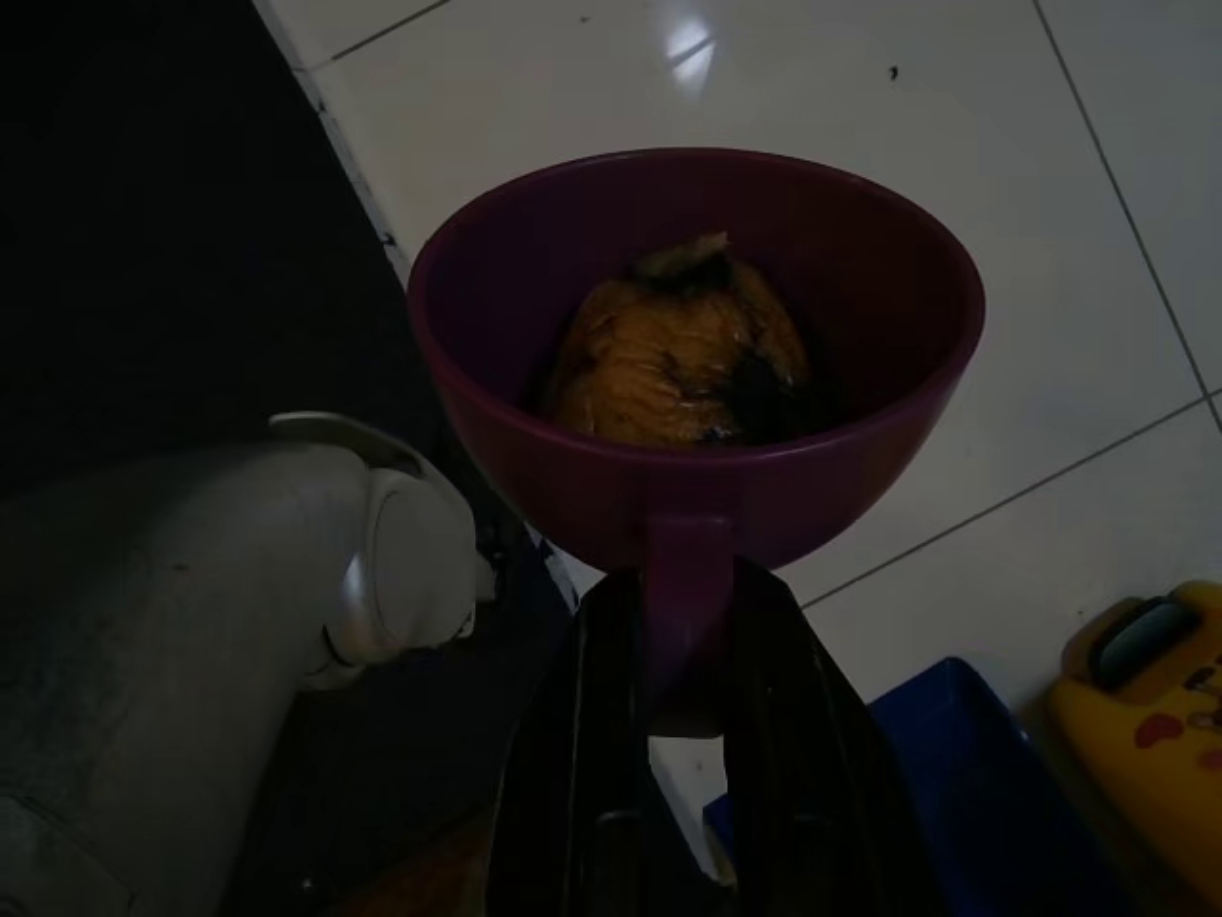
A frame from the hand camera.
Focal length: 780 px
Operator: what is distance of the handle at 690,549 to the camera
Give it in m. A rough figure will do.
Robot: About 0.09 m.
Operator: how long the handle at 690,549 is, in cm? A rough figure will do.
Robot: About 3 cm.
